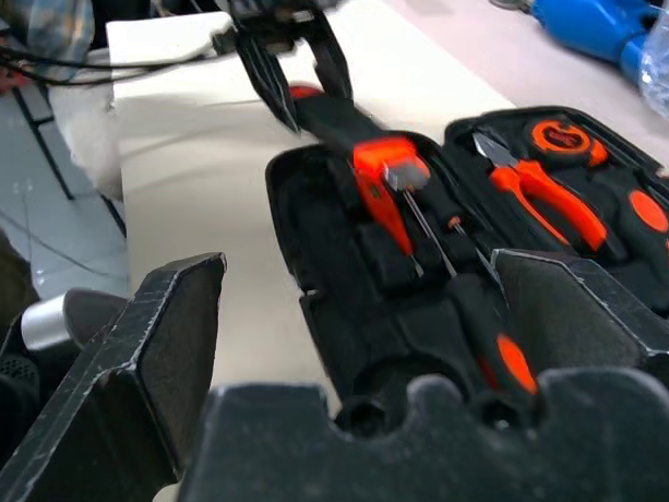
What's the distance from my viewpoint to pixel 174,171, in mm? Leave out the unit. 346
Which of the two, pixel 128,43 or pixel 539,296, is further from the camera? pixel 128,43
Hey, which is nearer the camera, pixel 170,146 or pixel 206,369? pixel 206,369
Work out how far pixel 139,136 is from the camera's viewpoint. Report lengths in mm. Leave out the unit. 379
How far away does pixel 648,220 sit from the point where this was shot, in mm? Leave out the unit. 280
